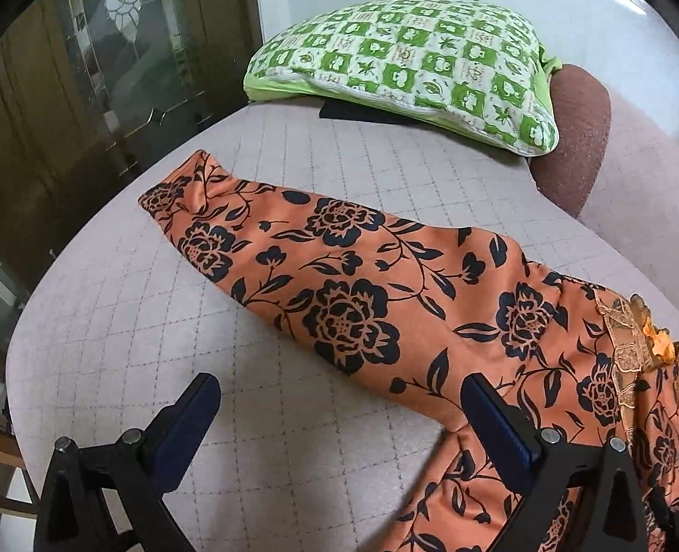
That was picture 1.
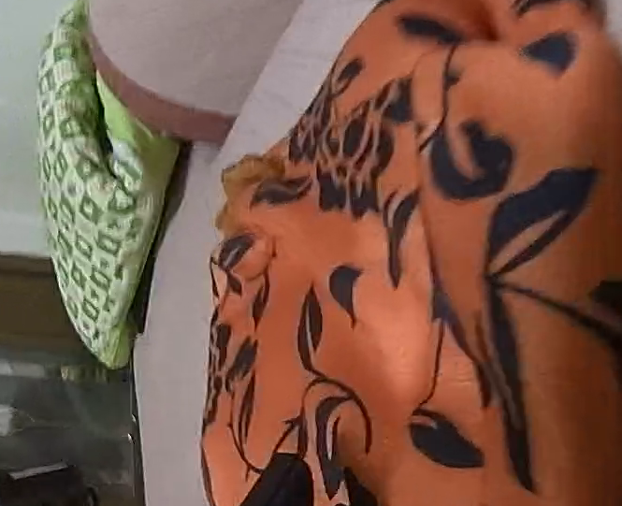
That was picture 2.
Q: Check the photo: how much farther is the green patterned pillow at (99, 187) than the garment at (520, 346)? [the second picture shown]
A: Approx. 58.0 cm
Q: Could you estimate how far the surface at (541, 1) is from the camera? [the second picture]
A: Approx. 12.5 cm
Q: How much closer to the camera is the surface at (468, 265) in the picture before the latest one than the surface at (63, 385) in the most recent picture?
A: 110.5 cm
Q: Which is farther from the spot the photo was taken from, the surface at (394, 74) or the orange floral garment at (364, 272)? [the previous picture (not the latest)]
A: The surface at (394, 74)
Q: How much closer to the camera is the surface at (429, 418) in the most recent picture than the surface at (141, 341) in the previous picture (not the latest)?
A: 10.0 cm
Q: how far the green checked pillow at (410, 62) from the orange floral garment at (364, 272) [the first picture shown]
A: Approx. 30.4 cm
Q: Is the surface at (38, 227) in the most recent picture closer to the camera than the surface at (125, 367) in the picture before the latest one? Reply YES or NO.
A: NO
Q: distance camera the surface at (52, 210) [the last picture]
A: Approx. 77.2 cm
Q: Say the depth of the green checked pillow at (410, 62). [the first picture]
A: Approx. 29.6 cm
